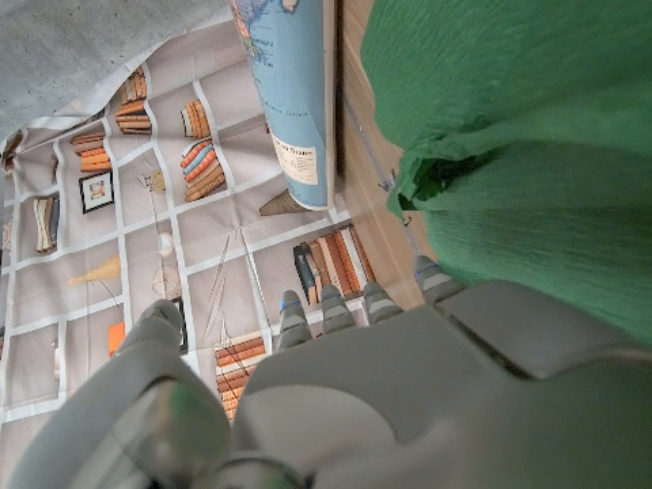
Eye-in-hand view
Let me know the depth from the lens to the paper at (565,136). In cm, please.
Somewhere near 7.2 cm.
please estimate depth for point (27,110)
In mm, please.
I'd estimate 858 mm.
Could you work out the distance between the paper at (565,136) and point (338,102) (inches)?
About 15.9 in, straight-line.
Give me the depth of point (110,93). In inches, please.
31.7 in, roughly.
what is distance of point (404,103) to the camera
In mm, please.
That's 226 mm.
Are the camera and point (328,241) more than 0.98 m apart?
Nope.
